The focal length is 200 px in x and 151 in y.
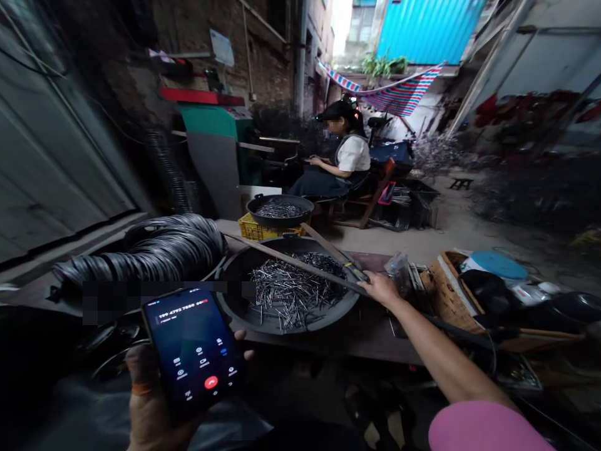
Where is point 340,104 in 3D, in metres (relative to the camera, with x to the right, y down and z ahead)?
(0.245, -0.960, 1.202)

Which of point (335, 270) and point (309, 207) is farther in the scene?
point (309, 207)

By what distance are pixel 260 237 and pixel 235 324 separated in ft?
3.284

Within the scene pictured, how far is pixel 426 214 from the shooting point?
1.776 m

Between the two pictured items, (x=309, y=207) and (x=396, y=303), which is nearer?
(x=396, y=303)

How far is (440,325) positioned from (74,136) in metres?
1.848

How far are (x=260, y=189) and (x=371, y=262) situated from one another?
3.951 ft

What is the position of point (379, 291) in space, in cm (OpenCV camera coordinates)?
(17.7, 19.7, 42.8)

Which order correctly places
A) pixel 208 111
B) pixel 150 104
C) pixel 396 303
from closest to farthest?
pixel 396 303 < pixel 208 111 < pixel 150 104

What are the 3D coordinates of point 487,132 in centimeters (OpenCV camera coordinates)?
(372.0, -245.8, 371.6)

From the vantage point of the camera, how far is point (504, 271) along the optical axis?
472mm

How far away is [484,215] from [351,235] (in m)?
1.593

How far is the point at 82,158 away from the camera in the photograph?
120.9cm

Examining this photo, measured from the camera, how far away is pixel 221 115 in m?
1.262

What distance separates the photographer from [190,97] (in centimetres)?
117.4

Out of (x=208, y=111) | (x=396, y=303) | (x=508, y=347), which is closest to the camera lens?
(x=396, y=303)

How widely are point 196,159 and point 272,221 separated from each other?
31.51 inches

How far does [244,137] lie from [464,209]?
8.062ft

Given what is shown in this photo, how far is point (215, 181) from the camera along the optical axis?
1545mm

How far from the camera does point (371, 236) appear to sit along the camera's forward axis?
5.429 feet

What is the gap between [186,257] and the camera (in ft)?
1.866

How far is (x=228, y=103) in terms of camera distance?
49.20 inches
